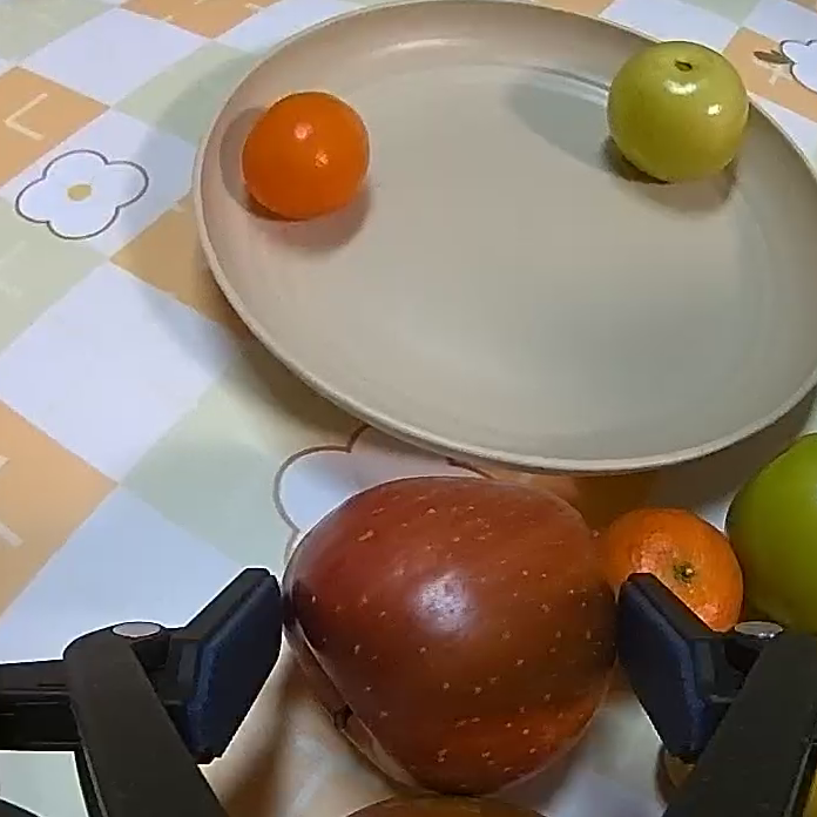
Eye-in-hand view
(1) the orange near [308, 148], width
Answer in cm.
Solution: Around 4 centimeters, I'd say.
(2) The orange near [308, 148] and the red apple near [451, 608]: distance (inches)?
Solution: 6 inches or so.
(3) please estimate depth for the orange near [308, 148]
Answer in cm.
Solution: Somewhere near 24 centimeters.
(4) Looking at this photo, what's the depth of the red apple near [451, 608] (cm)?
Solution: Approximately 13 centimeters.
